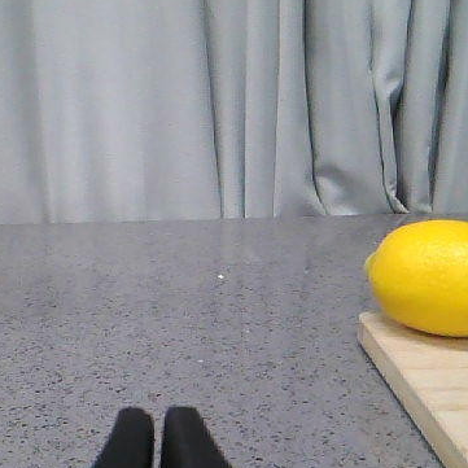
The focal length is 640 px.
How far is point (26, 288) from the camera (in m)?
0.513
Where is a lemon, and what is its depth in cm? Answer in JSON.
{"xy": [445, 276], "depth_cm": 33.2}
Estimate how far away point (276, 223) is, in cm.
68.8
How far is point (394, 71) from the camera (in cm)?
64.4
